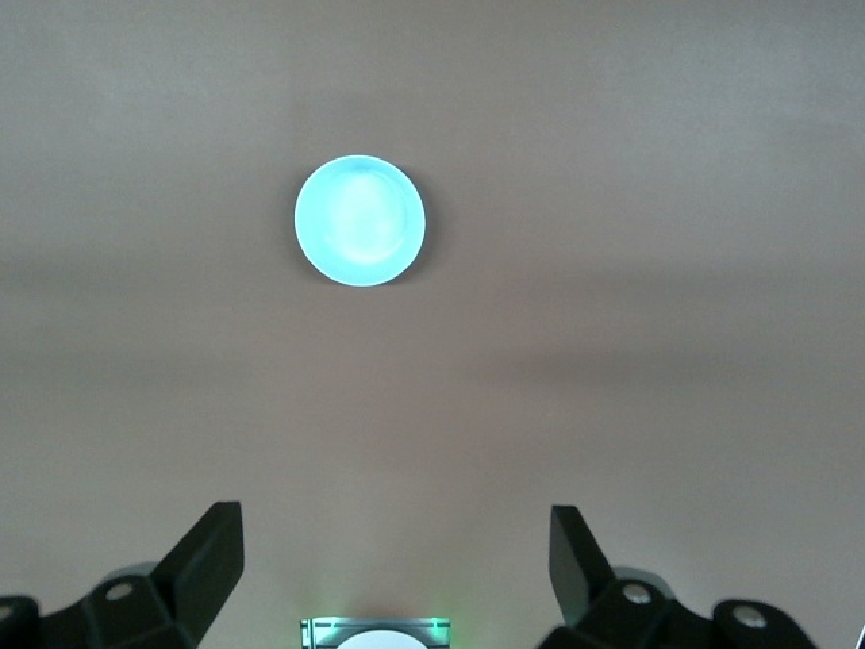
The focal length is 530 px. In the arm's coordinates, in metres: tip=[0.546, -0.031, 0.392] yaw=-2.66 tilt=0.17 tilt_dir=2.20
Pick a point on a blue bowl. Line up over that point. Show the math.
Blue bowl: pixel (358, 210)
Spot straight below the gripper: (411, 277)
Error right in the image ~ -0.051 m
Error up in the image ~ 0.069 m
Image right, in the arm's axes = (cos(yaw), sin(yaw)) = (cos(-2.66), sin(-2.66)) = (-0.886, -0.463)
Image up, in the arm's axes = (-sin(yaw), cos(yaw)) = (0.463, -0.886)
Move = error right * image right + error up * image up = -0.051 * (-0.886, -0.463) + 0.069 * (0.463, -0.886) = (0.077, -0.038) m
New position = tip + move = (0.546, -0.031) + (0.077, -0.038) = (0.623, -0.069) m
Length of the move = sqrt(0.077**2 + (-0.038)**2) = 0.086 m
Lined up before the move (within 0.02 m)? 0.086 >= 0.02, so no
